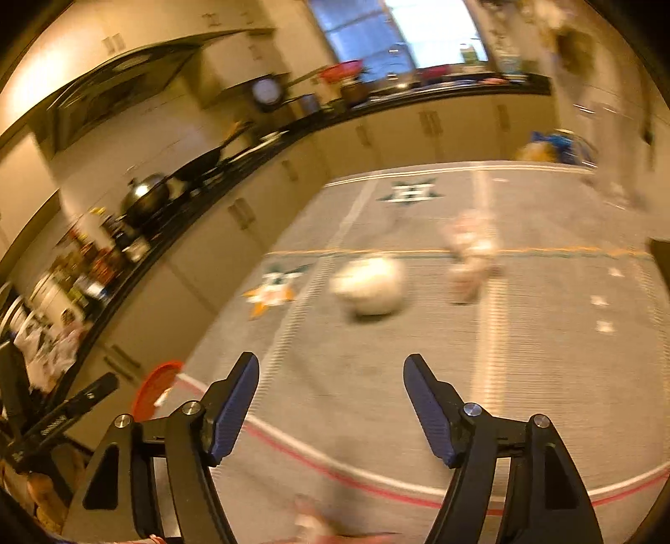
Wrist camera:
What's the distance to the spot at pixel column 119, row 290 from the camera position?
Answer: ~0.638 m
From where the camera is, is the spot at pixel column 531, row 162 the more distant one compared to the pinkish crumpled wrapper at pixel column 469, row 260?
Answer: Yes
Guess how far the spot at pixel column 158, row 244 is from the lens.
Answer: ~0.758 m
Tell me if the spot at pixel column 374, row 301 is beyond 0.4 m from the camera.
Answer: No
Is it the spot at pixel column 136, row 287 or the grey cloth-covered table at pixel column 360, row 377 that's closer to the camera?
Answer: The grey cloth-covered table at pixel column 360, row 377
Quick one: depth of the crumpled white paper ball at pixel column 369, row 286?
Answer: ~0.228 m
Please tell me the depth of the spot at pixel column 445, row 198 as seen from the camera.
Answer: ~0.348 m
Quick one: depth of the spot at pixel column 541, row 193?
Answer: ~0.267 m
